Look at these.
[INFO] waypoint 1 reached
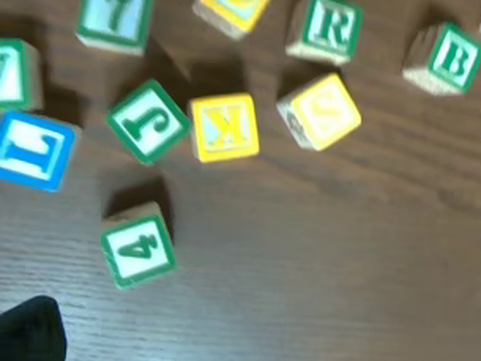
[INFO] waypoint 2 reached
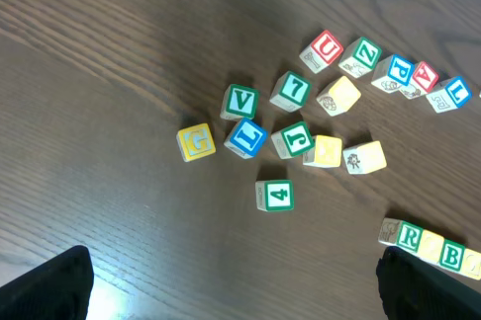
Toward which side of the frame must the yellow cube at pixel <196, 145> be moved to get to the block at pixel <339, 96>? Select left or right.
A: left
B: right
B
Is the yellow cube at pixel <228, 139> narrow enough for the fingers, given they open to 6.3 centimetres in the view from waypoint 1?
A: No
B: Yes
B
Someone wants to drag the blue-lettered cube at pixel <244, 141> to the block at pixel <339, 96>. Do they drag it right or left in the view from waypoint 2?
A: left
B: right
B
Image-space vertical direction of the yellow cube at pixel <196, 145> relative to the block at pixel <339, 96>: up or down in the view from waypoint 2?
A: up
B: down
B
